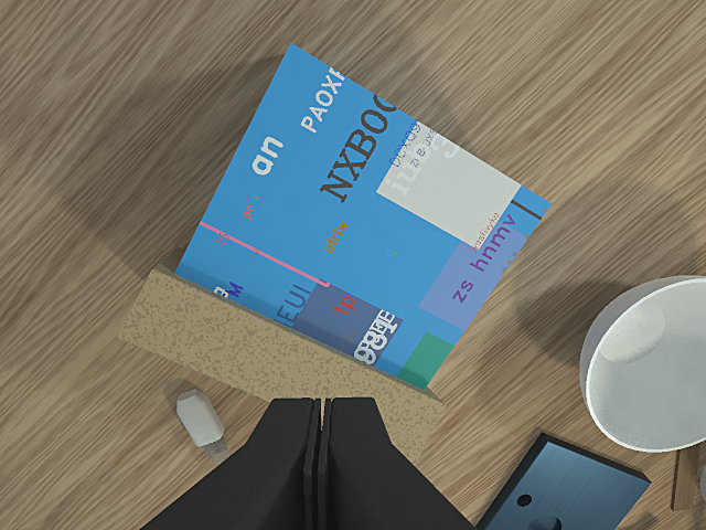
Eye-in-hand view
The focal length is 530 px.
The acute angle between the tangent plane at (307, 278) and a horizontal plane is 0°.
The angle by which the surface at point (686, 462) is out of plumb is 90°.
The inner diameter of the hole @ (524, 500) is 10 millimeters.
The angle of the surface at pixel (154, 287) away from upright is 76°.
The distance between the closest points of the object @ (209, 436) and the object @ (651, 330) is 202 millimeters.
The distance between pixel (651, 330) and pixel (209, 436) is 271 millimeters.
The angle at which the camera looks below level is 70°.
